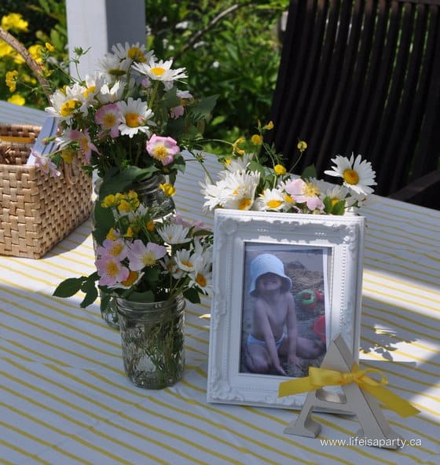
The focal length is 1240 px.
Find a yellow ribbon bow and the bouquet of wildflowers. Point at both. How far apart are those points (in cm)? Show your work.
Yellow ribbon bow: pixel (349, 378), depth ≈ 142.2 cm
Bouquet of wildflowers: pixel (127, 115), depth ≈ 155.0 cm
Gap across the image ≈ 41.2 cm
Depth gap = 155.0 - 142.2 = 12.8 cm
Total distance = √(gap across the image² + depth gap²) = √(41.2² + 12.8²) = 43.1 cm
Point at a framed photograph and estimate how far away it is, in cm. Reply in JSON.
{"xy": [280, 301], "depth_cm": 148.8}
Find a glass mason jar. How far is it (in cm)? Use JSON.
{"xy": [152, 341], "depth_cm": 151.3}
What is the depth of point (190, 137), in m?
1.62
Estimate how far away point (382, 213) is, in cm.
208.4
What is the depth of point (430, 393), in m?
1.54
